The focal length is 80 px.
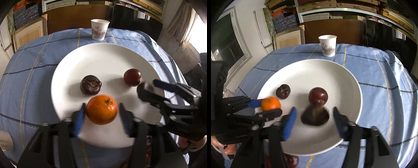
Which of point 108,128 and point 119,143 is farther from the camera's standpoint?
point 108,128

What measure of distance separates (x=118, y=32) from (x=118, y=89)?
34.8 cm

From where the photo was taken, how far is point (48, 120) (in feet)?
0.395

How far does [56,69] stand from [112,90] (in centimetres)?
12.5

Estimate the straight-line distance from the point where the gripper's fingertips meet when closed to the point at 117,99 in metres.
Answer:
0.043

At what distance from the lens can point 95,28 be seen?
241 millimetres

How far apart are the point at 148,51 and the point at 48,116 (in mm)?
440

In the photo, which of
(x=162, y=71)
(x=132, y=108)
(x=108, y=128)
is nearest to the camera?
(x=108, y=128)

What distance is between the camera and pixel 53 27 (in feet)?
2.244

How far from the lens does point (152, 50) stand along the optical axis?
12.34 inches

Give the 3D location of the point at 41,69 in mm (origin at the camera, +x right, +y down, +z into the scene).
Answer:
(-180, -48, 179)

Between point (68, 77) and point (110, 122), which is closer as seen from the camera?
point (110, 122)

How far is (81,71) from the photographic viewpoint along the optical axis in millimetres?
182

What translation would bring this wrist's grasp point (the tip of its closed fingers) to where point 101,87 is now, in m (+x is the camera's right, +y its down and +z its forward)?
(-0.001, -0.030, 0.040)

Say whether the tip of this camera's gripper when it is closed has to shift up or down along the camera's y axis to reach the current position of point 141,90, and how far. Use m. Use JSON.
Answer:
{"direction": "up", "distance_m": 0.024}

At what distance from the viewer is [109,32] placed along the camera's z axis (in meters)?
0.333

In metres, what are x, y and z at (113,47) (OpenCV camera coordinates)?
(0.033, -0.115, 0.219)

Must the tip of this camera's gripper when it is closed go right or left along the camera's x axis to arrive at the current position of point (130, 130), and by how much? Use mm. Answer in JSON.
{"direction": "right", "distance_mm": 28}

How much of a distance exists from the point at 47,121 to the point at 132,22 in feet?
4.280

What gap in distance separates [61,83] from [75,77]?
0.038 metres

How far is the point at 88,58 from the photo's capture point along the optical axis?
0.200 m

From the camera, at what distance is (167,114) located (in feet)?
0.218

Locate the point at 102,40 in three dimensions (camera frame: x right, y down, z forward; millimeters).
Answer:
(2, -187, 294)

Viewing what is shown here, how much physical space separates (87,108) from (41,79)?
0.526 feet

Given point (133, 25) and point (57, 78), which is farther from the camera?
point (133, 25)

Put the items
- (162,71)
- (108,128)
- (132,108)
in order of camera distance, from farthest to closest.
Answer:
(162,71) > (132,108) > (108,128)

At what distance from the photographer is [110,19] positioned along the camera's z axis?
803mm
